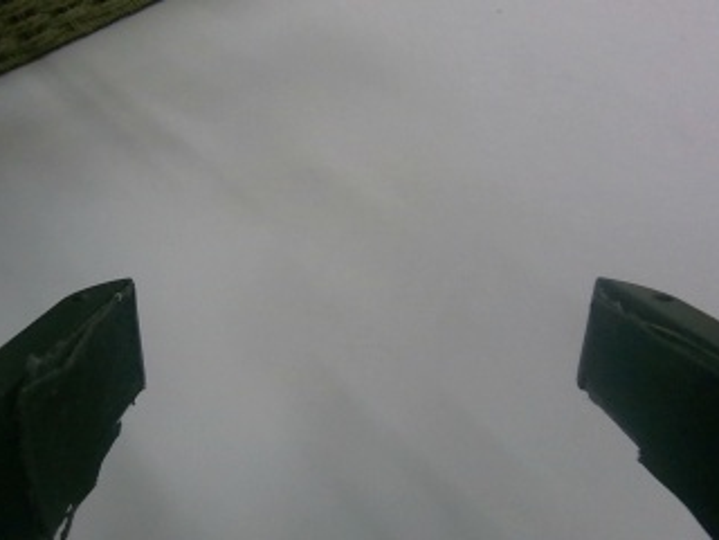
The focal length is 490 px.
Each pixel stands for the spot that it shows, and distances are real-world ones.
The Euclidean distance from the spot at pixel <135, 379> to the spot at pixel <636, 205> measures 0.227 m.
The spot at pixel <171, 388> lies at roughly 0.186 m from the camera.
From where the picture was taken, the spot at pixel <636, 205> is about 0.232 m away.
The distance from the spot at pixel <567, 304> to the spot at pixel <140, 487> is 0.178 m.
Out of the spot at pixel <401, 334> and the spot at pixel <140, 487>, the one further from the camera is the spot at pixel <401, 334>.
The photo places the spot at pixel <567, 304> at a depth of 0.206 m.
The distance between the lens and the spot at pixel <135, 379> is 0.085 m.
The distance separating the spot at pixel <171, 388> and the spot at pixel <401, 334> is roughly 0.093 m.
